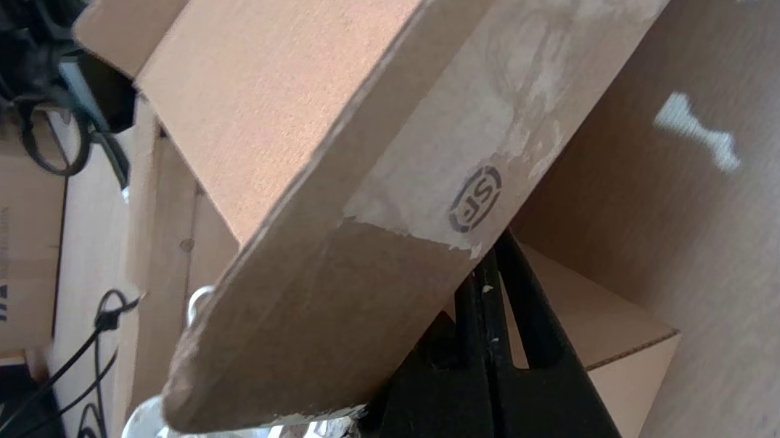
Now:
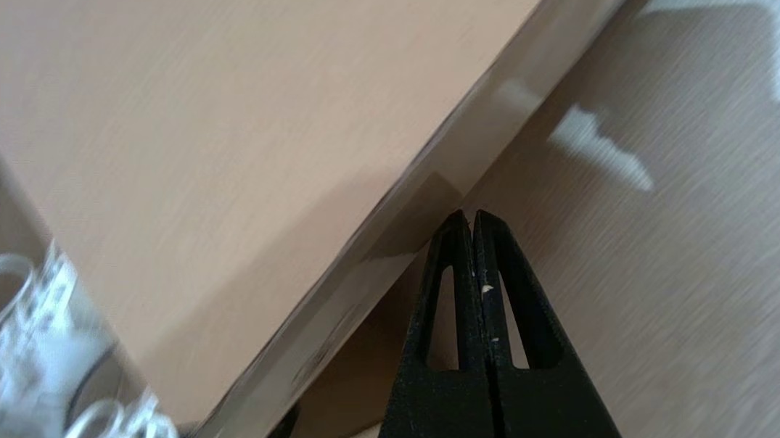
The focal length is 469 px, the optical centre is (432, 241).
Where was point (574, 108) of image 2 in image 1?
[675, 92]
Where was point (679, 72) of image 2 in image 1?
[769, 52]
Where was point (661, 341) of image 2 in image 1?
[763, 288]
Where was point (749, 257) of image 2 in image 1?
out of view
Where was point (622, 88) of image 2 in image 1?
[716, 71]
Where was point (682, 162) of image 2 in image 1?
[776, 130]
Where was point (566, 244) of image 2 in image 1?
[669, 211]
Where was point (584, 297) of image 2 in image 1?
[688, 255]
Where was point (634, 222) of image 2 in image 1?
[732, 186]
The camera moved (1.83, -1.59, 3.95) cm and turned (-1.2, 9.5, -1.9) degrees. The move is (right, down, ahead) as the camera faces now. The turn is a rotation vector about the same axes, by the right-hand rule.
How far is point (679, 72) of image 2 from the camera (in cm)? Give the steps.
In image 1: (769, 52)
Lens distortion: small
Without the rotation = (769, 52) rotated by (1.2, -9.5, 1.9) degrees = (670, 68)
Disparity in x = 670 - 679 = -9 px, too small to triangulate
Estimated depth ≈ 15.5 cm
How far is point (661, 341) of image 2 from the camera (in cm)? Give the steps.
In image 1: (763, 288)
Lens distortion: small
Without the rotation = (763, 288) rotated by (1.2, -9.5, 1.9) degrees = (656, 283)
Disparity in y = 283 - 341 = -58 px
Pixels from centre = 283 - 241 = 42 px
Depth = (focal length · move down - pixels from centre · move ahead) / disparity = (469 · (-1.59) - 42 · 3.95) / (-58) = (-745.71 - 165.9) / (-58) = -911.61 / (-58) = 15.7 cm
